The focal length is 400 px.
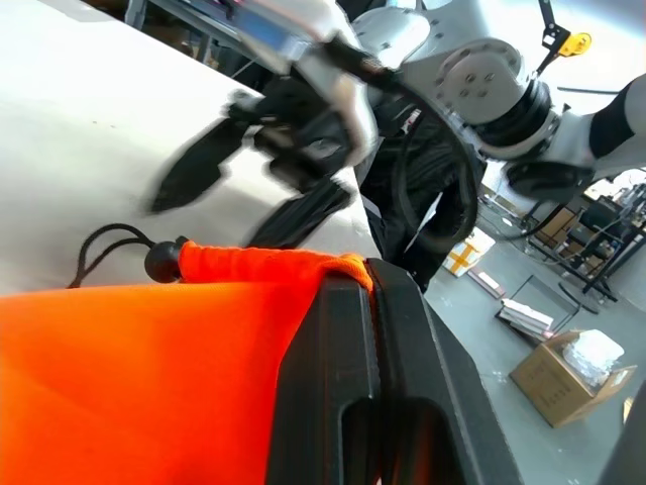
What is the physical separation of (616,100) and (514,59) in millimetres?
99

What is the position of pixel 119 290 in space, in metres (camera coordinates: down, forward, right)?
(0.013, 0.108, -0.055)

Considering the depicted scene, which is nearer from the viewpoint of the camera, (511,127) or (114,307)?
(114,307)

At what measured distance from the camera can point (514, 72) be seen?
0.246 m

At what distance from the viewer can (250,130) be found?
210 mm

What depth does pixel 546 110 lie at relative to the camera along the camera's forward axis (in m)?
0.287

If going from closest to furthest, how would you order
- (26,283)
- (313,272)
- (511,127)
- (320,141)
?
(313,272)
(26,283)
(320,141)
(511,127)

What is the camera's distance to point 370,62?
170 mm

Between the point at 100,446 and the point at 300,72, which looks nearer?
the point at 100,446

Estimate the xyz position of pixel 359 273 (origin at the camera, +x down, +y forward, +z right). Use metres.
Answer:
(0.006, 0.082, 0.008)

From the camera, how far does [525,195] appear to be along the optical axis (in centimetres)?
33.9

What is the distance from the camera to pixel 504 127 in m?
0.286

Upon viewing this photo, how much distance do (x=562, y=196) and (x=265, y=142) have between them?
9.77 inches

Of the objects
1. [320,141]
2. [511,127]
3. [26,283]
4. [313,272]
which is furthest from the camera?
[511,127]

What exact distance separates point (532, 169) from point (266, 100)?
22.9 centimetres

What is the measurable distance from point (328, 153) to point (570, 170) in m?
0.208

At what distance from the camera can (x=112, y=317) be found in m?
0.104

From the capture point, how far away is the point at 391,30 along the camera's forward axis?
0.224 metres

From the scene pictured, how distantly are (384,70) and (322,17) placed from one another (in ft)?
0.111

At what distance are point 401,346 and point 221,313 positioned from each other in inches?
2.00

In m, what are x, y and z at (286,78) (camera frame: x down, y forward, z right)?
(-0.081, 0.195, -0.018)

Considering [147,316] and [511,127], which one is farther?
[511,127]

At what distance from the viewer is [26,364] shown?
0.105 metres
